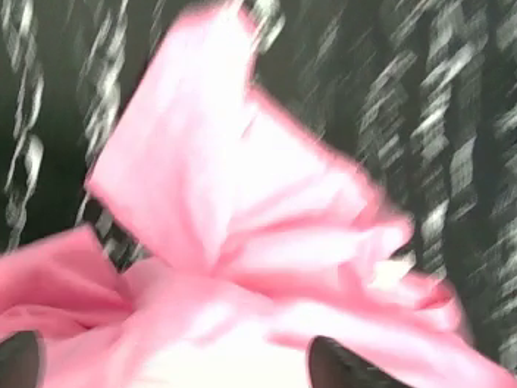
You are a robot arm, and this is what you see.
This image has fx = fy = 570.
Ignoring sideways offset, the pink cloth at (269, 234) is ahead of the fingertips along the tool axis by 22.7 centimeters.
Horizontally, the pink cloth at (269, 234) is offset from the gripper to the right.
